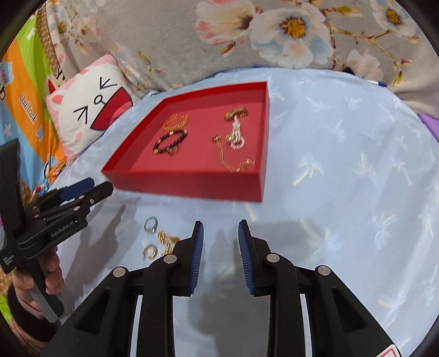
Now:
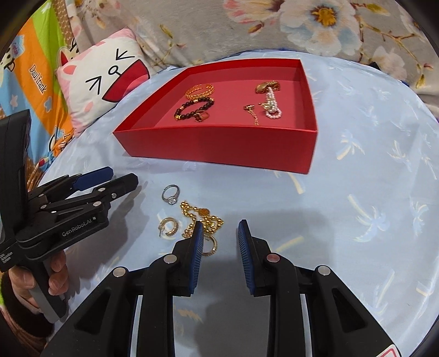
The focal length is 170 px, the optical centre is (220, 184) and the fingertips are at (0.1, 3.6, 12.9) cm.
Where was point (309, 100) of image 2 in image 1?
[264, 131]
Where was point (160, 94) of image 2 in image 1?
[141, 127]
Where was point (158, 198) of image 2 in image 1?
[141, 227]
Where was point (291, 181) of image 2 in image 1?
[245, 210]
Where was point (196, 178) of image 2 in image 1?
[170, 210]
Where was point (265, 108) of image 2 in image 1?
[229, 139]
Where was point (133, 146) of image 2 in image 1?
[119, 182]
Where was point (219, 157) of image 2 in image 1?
[188, 192]
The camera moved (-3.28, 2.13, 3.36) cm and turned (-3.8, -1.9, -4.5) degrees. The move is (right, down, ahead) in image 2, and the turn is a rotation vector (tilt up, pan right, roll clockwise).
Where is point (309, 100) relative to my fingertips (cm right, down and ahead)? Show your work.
Match in image 1: (264, 131)
Lens distortion: too large to triangulate
Depth ~ 14.7 cm
Right of the camera ~ 9.4 cm
Down from the camera ~ -8.9 cm
Offset = (right, down, depth) - fingertips = (9.4, -8.9, 14.7) - (0.1, 3.6, 12.9) = (9.3, -12.5, 1.8) cm
Between the fingers? no
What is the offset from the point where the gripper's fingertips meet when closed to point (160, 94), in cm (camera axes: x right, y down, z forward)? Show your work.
Match in image 1: (141, 127)
Lens distortion: too large to triangulate
Depth ~ 25.9 cm
Right of the camera ~ -10.8 cm
Down from the camera ~ -16.2 cm
Offset = (right, down, depth) - fingertips = (-10.8, -16.2, 25.9) - (0.1, 3.6, 12.9) = (-10.9, -19.8, 13.0) cm
Between the fingers? no
